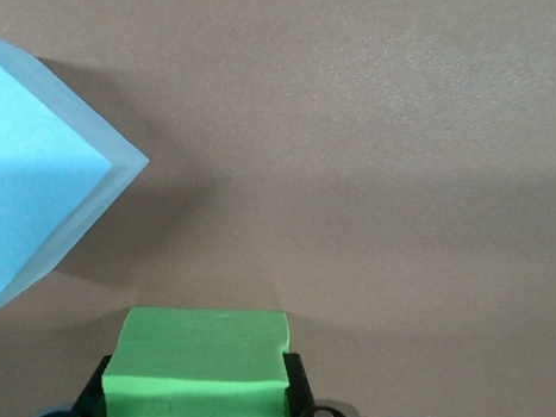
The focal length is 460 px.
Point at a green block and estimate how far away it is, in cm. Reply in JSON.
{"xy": [195, 381], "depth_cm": 13.0}
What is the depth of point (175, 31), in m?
0.17
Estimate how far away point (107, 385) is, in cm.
13.2
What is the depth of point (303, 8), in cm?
17.2
